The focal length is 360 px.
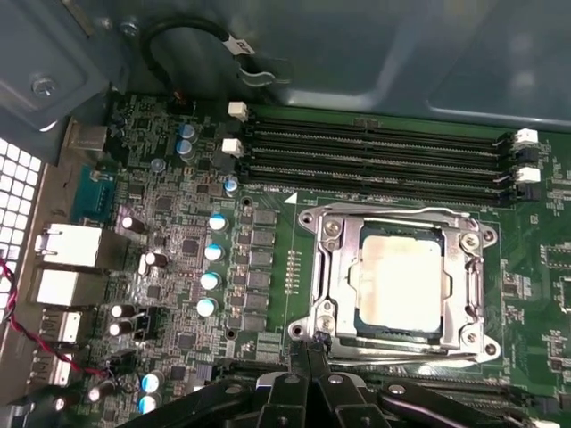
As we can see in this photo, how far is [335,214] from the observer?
18.2 centimetres

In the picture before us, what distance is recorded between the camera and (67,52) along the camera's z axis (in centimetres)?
12.2

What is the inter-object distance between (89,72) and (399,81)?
13.6cm

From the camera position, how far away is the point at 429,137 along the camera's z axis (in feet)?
0.63

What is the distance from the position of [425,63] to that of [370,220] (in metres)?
0.08

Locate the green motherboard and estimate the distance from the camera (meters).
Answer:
[268,268], 0.178 meters

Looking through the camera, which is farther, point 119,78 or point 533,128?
point 533,128

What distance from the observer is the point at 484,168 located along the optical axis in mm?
188

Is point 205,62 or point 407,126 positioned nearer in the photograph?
point 205,62

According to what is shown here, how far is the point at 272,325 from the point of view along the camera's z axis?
6.82 inches

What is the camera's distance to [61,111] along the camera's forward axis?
14.1 cm

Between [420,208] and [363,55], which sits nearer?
[363,55]

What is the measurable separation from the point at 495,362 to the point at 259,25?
0.19 meters

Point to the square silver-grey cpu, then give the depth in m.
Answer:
[397, 277], 0.171 m

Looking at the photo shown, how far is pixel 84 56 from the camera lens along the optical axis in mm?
129

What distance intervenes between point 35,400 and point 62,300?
0.05 meters

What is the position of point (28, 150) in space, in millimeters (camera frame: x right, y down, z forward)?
(-104, -28, 142)

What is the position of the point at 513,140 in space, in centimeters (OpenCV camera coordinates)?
(11.7, -4.0, 17.9)

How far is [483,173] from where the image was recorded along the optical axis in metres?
0.19
